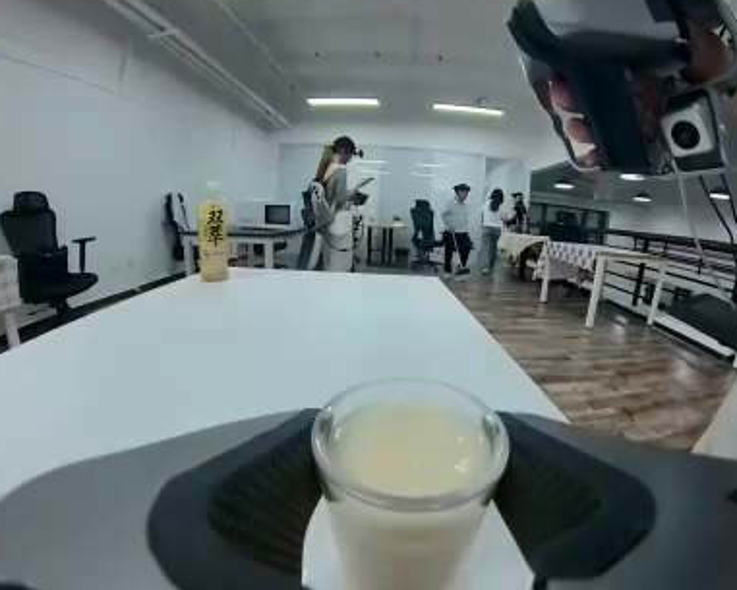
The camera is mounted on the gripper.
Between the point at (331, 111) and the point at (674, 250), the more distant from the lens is the point at (331, 111).
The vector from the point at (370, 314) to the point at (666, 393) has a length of 205 cm.
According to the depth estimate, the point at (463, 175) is 535 cm from the camera.
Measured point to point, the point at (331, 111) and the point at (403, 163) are 180 cm apart.
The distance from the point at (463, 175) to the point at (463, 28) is 278 cm.
